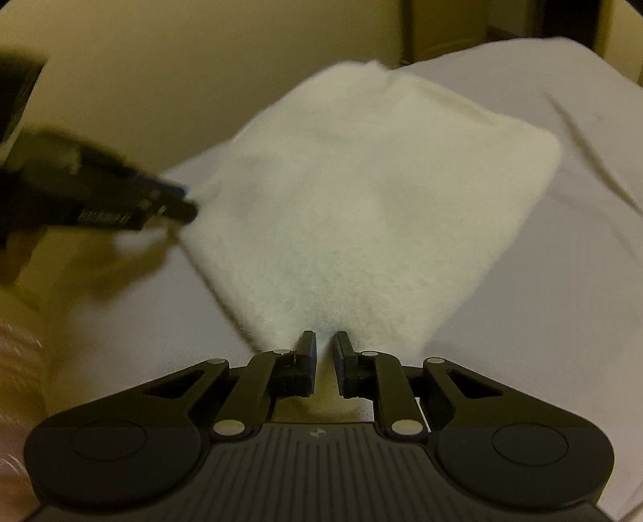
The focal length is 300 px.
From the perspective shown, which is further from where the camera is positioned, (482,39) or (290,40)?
(482,39)

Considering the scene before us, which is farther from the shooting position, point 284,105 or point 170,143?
point 170,143

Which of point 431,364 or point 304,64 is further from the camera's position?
point 304,64

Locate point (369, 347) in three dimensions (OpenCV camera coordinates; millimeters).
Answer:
(25, 38, 157)

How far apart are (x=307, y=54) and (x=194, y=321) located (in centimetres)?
121.6

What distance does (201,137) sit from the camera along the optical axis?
100.3 centimetres

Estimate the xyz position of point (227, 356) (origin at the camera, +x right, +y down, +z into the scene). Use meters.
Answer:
(-0.065, 0.055, 0.191)

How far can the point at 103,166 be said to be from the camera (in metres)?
0.158

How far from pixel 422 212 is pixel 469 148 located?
85mm

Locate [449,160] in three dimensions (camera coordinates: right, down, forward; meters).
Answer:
(0.097, -0.088, 0.204)

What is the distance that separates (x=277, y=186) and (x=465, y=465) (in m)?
0.191

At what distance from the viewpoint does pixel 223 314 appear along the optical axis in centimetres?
20.2

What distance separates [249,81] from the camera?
0.949m

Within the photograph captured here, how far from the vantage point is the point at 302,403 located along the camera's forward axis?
0.508 feet

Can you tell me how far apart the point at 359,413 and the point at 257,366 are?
87mm

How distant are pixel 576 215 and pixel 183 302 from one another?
0.374m

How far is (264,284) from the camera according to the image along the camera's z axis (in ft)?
0.564

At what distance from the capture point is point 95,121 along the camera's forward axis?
680 millimetres

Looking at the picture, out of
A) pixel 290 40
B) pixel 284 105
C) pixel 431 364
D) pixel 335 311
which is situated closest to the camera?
pixel 431 364

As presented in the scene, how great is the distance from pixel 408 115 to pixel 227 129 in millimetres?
1045

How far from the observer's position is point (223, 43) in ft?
2.535

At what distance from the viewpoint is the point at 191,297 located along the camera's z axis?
21.1 centimetres

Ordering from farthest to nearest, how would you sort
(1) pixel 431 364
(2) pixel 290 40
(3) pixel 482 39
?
(3) pixel 482 39, (2) pixel 290 40, (1) pixel 431 364
